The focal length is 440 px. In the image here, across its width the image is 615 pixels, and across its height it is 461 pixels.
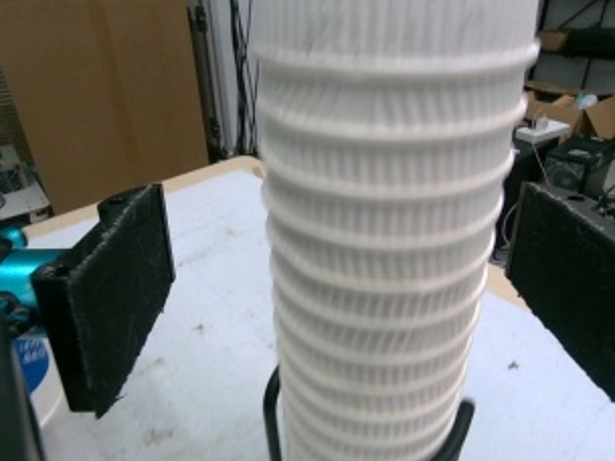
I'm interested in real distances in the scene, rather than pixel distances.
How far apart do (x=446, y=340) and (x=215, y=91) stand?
2.18 m

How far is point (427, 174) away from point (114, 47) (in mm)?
1948

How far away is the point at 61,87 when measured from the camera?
1.70 m

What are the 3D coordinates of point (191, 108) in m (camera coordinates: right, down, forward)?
(-0.544, -0.573, 2.053)

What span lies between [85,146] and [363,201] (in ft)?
6.55

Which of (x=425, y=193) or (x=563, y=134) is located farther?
(x=563, y=134)

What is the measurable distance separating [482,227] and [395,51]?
0.06 meters

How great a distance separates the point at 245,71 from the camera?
1376mm

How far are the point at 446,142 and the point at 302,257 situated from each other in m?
0.05

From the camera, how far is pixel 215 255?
53.2 centimetres

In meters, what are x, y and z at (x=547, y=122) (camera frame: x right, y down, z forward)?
(0.934, -0.421, 1.710)

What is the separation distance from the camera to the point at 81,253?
74 millimetres

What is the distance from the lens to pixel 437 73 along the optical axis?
0.10 meters

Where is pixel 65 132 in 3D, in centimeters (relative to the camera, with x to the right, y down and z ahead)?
(-98.6, -40.0, 177.6)

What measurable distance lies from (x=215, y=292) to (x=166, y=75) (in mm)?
1705

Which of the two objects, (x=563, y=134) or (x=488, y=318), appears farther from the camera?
(x=563, y=134)

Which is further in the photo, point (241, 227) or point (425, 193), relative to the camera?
point (241, 227)

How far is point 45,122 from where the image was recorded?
5.664ft

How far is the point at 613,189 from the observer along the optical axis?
1.99 m

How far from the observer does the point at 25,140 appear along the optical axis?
2.23 meters

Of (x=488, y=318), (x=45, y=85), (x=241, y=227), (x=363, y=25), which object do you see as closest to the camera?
(x=363, y=25)

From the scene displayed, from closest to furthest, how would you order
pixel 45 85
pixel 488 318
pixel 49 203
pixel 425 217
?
pixel 425 217 → pixel 488 318 → pixel 45 85 → pixel 49 203

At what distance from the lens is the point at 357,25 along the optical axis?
93 millimetres
